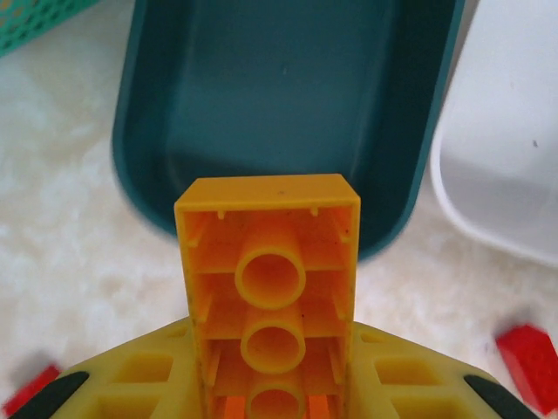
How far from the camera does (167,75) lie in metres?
0.211

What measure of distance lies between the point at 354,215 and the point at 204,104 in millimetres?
195

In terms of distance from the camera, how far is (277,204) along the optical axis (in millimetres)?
61

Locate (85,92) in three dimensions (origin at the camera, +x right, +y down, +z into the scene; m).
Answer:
(-0.124, -0.079, 0.224)

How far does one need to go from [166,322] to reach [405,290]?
18.2cm

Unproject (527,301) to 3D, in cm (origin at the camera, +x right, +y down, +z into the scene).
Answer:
(21.1, 7.4, 28.1)

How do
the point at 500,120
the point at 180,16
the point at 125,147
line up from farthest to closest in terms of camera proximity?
1. the point at 500,120
2. the point at 180,16
3. the point at 125,147

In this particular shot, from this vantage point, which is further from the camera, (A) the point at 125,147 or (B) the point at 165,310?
(B) the point at 165,310

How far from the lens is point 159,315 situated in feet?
0.800

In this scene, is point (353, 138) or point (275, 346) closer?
point (275, 346)

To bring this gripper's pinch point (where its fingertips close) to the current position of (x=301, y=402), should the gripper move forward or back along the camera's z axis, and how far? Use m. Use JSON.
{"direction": "back", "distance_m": 0.022}

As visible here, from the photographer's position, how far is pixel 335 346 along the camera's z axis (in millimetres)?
74

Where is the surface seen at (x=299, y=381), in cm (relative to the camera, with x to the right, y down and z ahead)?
(0.6, 3.6, 7.2)

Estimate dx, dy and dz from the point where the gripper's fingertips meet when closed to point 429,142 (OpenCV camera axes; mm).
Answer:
(85, -73, 94)

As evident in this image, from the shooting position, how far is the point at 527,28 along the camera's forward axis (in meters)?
0.256

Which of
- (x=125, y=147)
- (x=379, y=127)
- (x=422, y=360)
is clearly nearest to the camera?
(x=422, y=360)

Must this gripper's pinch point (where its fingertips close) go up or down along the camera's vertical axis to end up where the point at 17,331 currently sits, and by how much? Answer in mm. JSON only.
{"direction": "down", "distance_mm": 47}

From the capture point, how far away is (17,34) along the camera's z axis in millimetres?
202

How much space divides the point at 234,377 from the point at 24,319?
22.9 centimetres

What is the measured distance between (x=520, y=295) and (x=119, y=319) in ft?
1.034

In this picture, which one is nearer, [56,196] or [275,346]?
[275,346]

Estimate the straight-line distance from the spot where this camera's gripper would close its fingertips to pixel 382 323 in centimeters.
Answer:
19.9

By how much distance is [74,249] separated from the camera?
0.762 ft

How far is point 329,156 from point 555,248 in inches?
6.85

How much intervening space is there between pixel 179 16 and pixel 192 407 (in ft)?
0.716

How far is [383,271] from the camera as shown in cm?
26.3

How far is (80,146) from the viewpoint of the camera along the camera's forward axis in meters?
0.227
